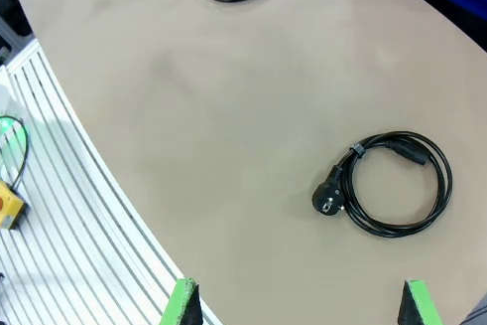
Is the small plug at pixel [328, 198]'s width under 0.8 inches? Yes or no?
No.
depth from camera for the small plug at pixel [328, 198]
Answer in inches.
Roughly 17 inches.
